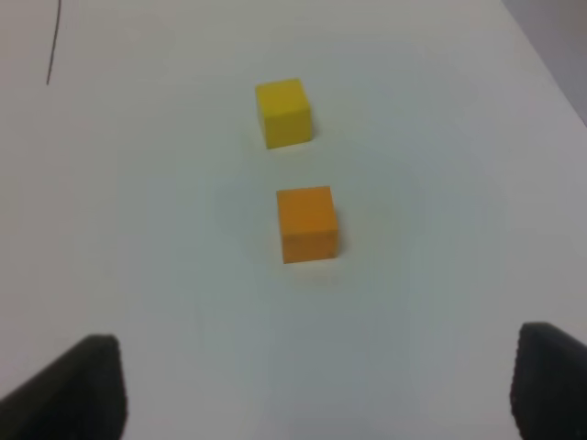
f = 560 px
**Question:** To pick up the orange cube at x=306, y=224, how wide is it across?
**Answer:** It's about 4.0 centimeters across.

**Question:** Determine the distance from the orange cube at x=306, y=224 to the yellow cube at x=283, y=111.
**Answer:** 11.8 centimeters

